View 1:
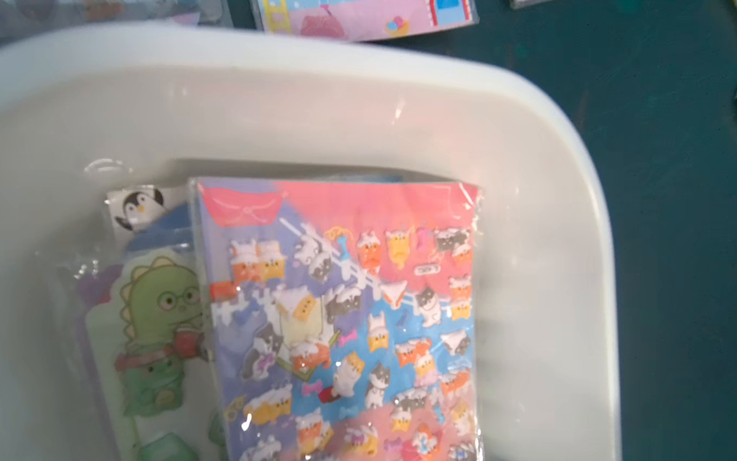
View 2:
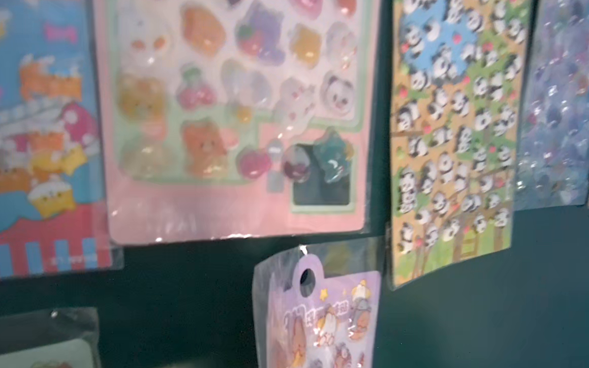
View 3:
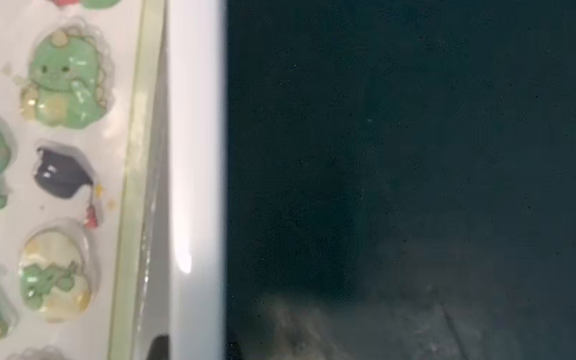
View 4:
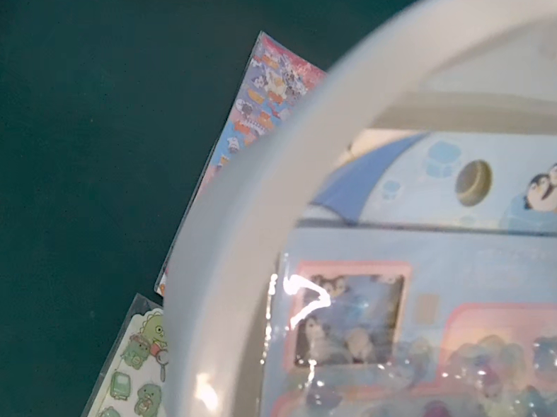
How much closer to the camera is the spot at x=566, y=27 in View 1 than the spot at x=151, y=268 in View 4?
0.074 m
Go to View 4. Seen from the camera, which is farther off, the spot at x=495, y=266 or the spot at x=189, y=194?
The spot at x=189, y=194
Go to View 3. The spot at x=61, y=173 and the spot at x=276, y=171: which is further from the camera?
The spot at x=276, y=171
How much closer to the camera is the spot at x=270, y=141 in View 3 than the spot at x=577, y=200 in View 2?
0.102 m
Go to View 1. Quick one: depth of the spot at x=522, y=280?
About 0.134 m
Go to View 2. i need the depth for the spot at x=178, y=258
About 0.100 m
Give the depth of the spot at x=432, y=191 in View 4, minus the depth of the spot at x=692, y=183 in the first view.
-0.140 m
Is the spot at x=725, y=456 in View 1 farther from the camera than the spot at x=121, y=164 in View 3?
Yes
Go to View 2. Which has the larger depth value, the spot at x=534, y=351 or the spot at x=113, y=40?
The spot at x=534, y=351
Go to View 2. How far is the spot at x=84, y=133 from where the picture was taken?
About 0.086 m
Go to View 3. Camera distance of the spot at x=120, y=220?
About 0.121 m
